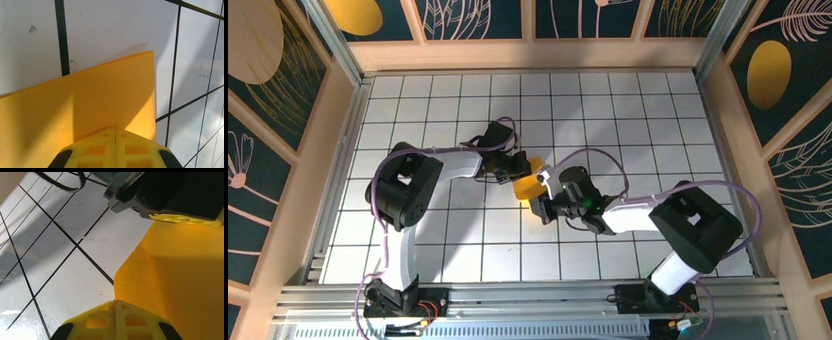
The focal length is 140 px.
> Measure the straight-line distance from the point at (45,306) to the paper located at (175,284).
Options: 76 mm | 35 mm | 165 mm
165 mm
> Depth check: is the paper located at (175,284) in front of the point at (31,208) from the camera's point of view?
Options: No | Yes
Yes
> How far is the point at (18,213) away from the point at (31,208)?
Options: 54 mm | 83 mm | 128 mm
54 mm
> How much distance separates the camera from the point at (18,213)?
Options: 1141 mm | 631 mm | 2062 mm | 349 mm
349 mm
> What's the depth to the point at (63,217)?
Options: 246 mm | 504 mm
246 mm
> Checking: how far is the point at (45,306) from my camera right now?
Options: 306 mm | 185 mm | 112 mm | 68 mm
185 mm
